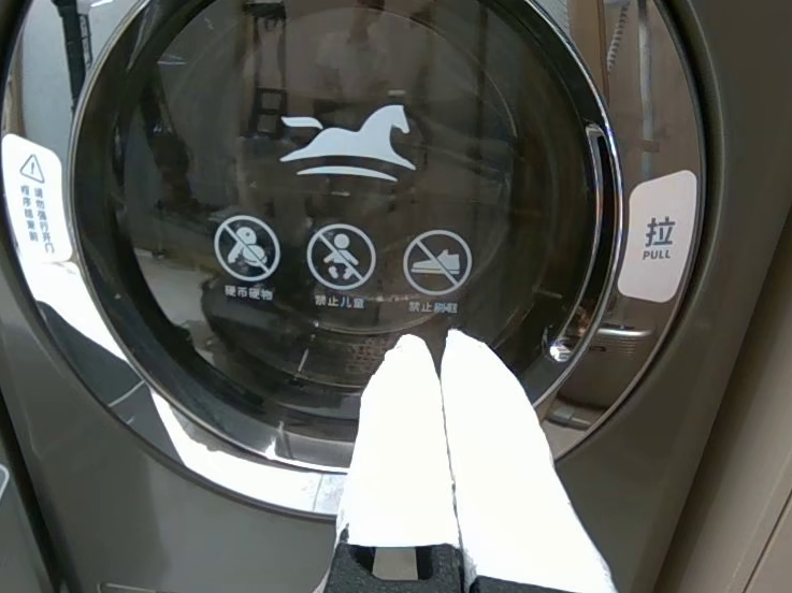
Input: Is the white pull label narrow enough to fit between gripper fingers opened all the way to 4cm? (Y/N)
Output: N
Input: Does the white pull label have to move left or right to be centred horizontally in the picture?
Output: left
